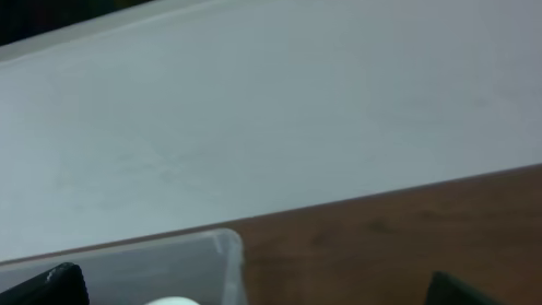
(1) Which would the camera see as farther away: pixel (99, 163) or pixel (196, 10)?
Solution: I'd go with pixel (99, 163).
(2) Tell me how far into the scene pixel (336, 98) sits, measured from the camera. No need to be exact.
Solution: It's about 21 in away.
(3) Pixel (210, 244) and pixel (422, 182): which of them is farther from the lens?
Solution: Probably pixel (422, 182).
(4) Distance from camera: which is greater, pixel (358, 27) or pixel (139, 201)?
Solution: Pixel (139, 201) is the farther one.
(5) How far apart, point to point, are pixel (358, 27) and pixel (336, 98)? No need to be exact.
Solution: The distance is about 4 in.
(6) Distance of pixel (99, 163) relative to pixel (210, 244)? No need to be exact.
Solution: They're about 12 in apart.
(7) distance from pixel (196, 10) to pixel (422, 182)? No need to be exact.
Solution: Approximately 17 in.
